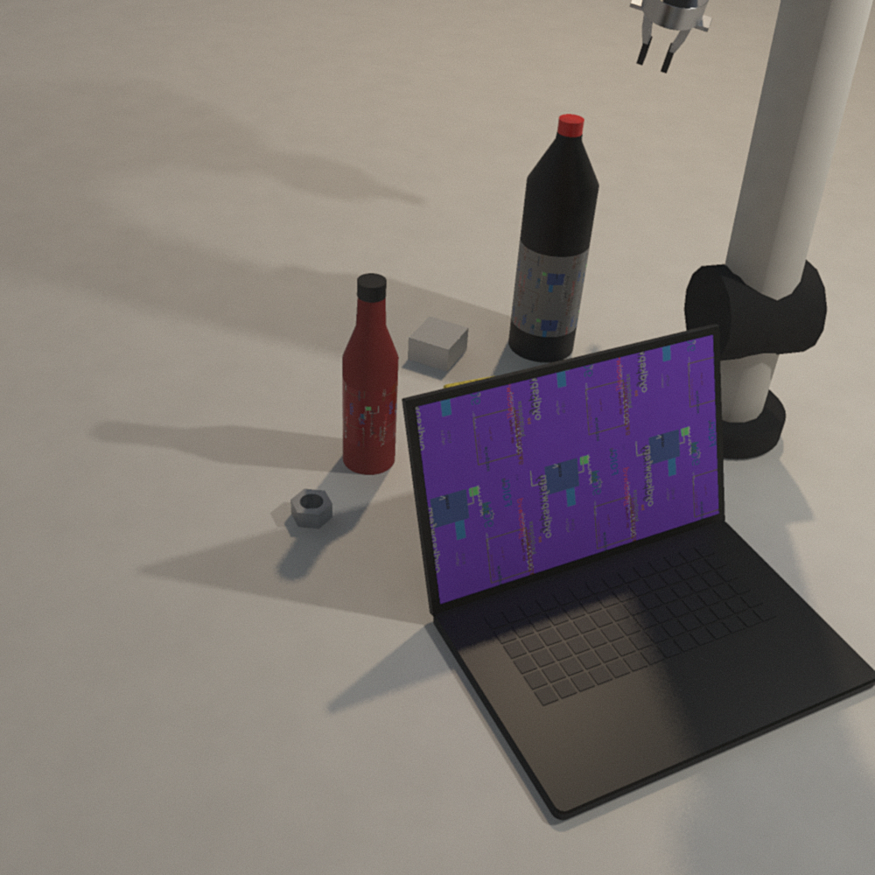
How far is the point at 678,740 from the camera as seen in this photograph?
0.884 meters

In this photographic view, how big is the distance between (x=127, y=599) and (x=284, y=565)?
154mm

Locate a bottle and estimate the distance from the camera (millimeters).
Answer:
(369,383), 1079 millimeters

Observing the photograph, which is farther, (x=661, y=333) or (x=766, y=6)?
(x=766, y=6)

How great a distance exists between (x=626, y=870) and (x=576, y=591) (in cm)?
28.3

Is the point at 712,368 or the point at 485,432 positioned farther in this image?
the point at 712,368

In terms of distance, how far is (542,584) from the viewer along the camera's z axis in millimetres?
1021

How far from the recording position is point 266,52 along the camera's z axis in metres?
2.263

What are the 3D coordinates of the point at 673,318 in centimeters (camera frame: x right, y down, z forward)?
(33.3, -16.8, 146.0)

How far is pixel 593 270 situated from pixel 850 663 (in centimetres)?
76.9

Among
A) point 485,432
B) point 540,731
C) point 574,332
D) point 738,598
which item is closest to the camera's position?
point 540,731

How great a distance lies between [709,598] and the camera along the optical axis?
40.01 inches

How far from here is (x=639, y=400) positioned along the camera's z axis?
1025mm

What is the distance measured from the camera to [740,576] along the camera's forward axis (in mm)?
1045

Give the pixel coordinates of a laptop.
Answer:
[609,570]

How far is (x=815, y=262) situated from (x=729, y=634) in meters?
0.848

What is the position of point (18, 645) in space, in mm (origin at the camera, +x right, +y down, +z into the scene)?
(-382, 190, 942)

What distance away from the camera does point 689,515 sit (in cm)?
108.8

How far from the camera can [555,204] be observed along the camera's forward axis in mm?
1218
